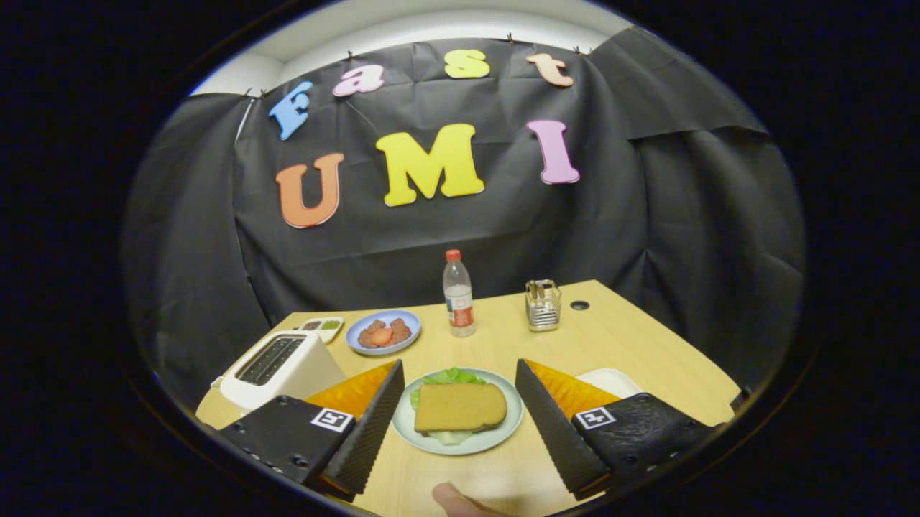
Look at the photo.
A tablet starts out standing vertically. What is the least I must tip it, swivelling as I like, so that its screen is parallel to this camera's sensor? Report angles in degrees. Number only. 16
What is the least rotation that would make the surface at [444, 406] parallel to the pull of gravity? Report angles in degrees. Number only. 89
